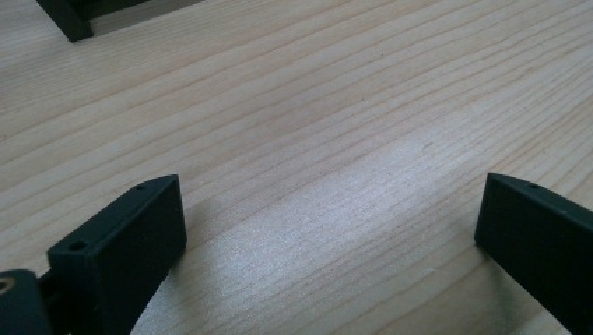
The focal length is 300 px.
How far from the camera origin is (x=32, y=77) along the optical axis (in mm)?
120

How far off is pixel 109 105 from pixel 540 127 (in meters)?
0.158

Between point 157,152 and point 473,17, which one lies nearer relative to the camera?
point 157,152

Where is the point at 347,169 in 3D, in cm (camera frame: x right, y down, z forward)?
(1.7, 0.0, 10.0)

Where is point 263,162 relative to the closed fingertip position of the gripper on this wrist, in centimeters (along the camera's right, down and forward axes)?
(-2.1, -0.9, -1.2)

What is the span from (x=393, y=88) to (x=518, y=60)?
56 mm

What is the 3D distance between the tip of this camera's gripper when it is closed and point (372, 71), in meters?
0.052

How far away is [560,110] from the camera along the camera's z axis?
0.369ft

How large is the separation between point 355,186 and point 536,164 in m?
0.061

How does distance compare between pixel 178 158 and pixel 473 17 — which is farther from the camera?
pixel 473 17

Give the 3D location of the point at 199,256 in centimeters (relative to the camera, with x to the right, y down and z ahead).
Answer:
(-2.8, 2.5, 8.7)

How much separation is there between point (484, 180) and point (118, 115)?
129 millimetres

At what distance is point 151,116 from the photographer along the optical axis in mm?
111

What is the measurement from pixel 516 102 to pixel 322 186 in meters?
0.082

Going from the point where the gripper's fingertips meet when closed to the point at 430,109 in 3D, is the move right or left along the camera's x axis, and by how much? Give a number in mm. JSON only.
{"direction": "right", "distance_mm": 39}

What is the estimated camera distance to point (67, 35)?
12.5 cm

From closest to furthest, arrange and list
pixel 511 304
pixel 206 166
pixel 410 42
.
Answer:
pixel 511 304, pixel 206 166, pixel 410 42

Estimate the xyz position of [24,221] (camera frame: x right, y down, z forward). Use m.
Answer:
(-0.083, 0.016, 0.092)

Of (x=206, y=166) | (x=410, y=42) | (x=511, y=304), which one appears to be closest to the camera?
(x=511, y=304)

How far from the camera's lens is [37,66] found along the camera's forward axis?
12.3cm

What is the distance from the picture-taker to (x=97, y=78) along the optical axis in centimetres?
12.0

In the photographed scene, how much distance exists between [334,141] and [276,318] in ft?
0.191

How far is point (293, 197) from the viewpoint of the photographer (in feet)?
0.313

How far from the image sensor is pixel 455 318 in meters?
0.079

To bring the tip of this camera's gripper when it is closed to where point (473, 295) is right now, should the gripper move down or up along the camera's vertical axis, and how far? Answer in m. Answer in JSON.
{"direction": "down", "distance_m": 0.027}

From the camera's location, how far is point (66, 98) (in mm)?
115
